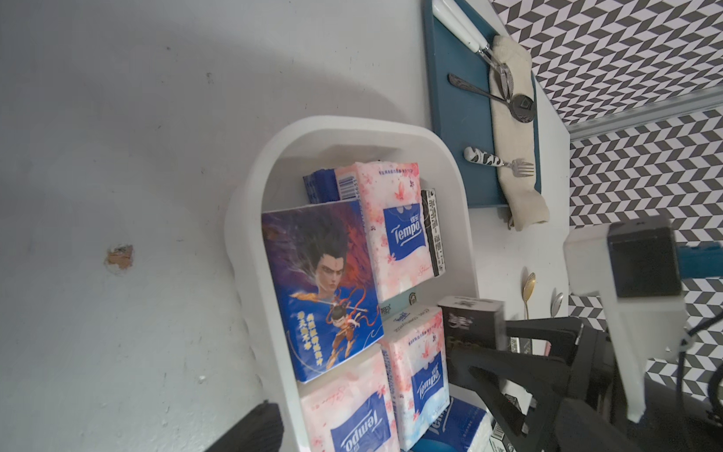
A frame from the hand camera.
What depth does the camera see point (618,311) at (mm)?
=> 132mm
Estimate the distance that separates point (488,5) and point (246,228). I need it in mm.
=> 471mm
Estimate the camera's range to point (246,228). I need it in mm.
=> 117mm
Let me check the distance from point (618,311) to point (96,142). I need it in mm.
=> 249mm
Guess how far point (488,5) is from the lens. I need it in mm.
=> 409mm
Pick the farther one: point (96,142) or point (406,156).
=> point (406,156)
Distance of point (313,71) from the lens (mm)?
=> 213mm
